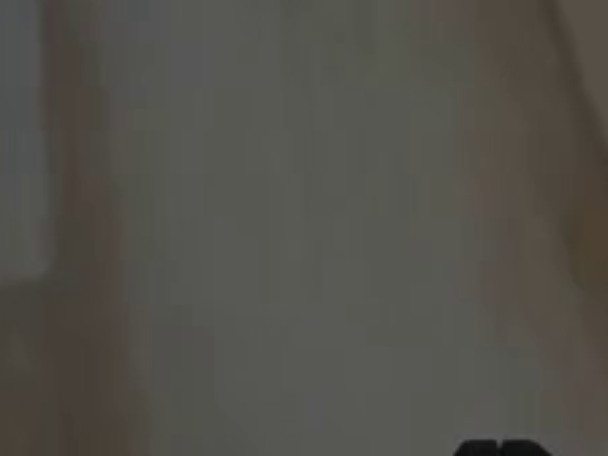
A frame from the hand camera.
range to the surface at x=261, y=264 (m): 0.21
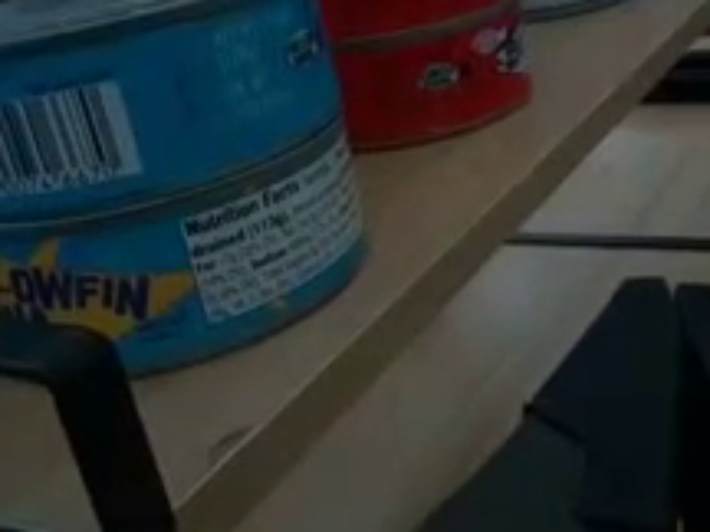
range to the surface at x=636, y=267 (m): 0.53
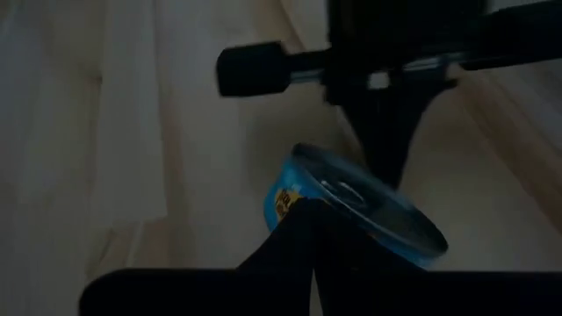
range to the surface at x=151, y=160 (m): 0.20
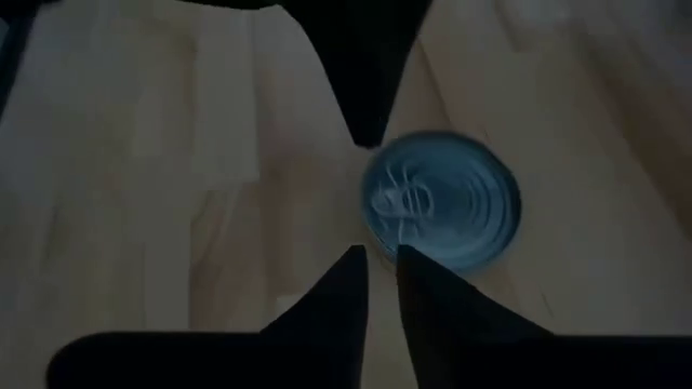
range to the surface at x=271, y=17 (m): 0.31
